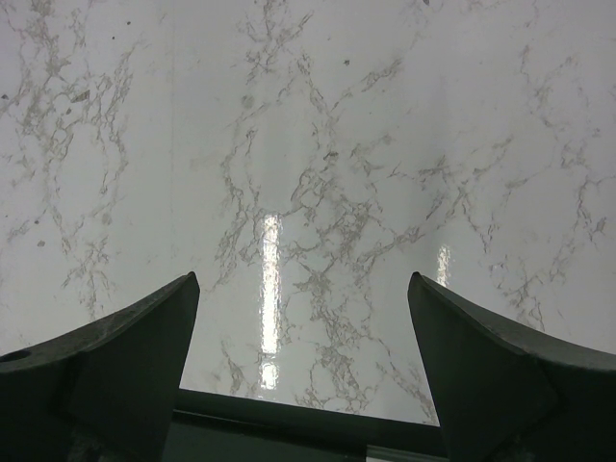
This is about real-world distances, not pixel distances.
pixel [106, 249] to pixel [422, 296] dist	363 mm
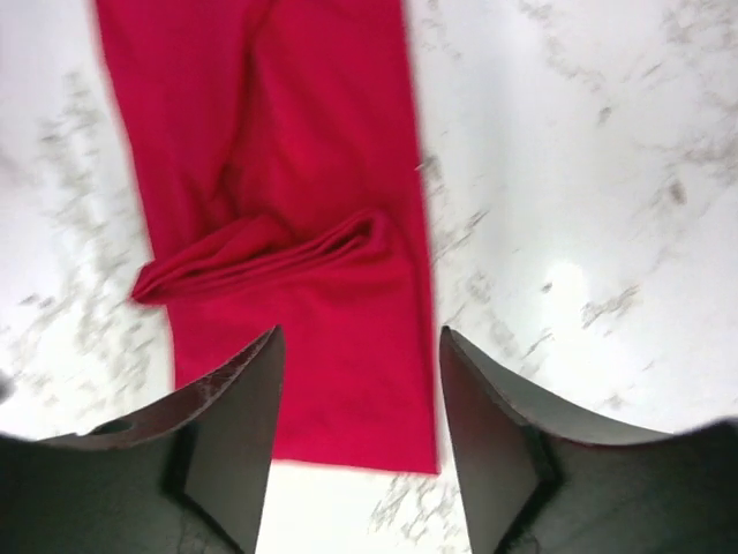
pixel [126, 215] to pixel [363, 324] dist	204 mm
